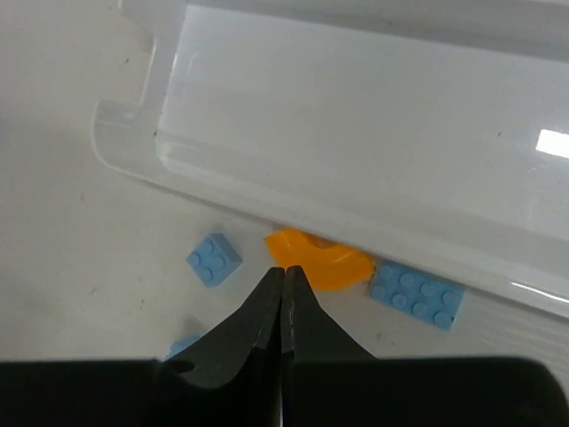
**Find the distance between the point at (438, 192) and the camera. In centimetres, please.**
Roughly 16.2 cm.

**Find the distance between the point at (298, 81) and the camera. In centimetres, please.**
Roughly 18.3 cm.

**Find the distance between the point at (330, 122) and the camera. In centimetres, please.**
Roughly 17.8 cm.

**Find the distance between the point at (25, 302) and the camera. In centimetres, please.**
Roughly 24.4 cm.

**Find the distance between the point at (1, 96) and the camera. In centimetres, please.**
Roughly 25.1 cm.

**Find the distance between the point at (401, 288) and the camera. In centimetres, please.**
Roughly 16.7 cm.

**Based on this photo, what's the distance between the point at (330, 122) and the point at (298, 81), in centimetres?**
It's about 2.1 cm.

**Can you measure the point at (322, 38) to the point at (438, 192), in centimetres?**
It's about 7.3 cm.

